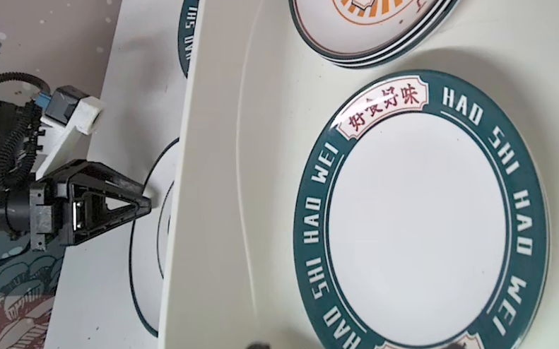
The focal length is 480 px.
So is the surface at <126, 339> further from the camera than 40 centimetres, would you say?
yes
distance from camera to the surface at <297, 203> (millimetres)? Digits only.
362
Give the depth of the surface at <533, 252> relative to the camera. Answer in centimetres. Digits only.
23.0
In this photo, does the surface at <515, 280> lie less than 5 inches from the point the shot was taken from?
no
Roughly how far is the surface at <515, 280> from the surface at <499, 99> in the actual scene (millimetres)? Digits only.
98
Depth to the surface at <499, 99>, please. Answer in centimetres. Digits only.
27.0
